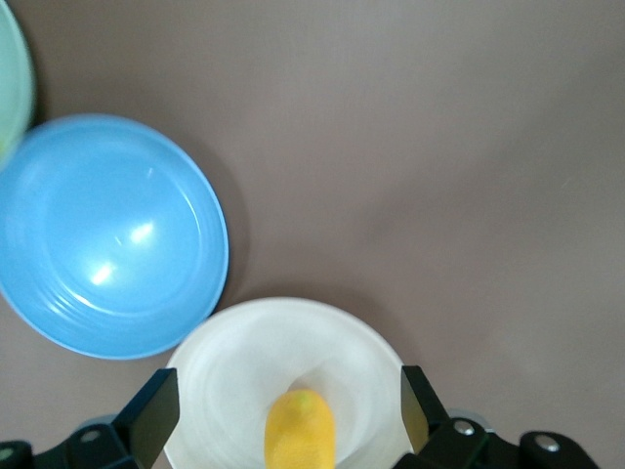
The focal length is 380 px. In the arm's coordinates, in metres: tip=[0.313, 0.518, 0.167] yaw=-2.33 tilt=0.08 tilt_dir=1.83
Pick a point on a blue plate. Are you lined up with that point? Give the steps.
Blue plate: at (113, 236)
Where the gripper would land: (307, 271)
Offset right in the image ≈ -0.162 m
Offset up in the image ≈ 0.034 m
Image right, in the arm's axes = (cos(yaw), sin(yaw)) = (cos(-2.33), sin(-2.33)) = (-0.688, -0.725)
Image up, in the arm's axes = (-sin(yaw), cos(yaw)) = (0.725, -0.688)
Move = offset right × image right + offset up × image up = -0.162 × (-0.688, -0.725) + 0.034 × (0.725, -0.688) = (0.136, 0.094) m
New position = tip + move = (0.313, 0.518) + (0.136, 0.094) = (0.449, 0.612) m
Distance to move = √(0.136² + 0.094²) = 0.165 m
Lined up (within 0.02 m)? 0.165 ≥ 0.02, so no
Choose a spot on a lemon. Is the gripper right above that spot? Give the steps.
Lemon: at (300, 440)
Where the gripper would land: (307, 271)
Offset right in the image ≈ -0.005 m
Offset up in the image ≈ -0.114 m
Image right, in the arm's axes = (cos(yaw), sin(yaw)) = (cos(-2.33), sin(-2.33)) = (-0.688, -0.725)
Image up, in the arm's axes = (-sin(yaw), cos(yaw)) = (0.725, -0.688)
Move = offset right × image right + offset up × image up = -0.005 × (-0.688, -0.725) + (-0.114) × (0.725, -0.688) = (-0.079, 0.082) m
New position = tip + move = (0.313, 0.518) + (-0.079, 0.082) = (0.234, 0.600) m
Distance to move = √((-0.079)² + 0.082²) = 0.114 m
Lined up (within 0.02 m)? 0.114 ≥ 0.02, so no
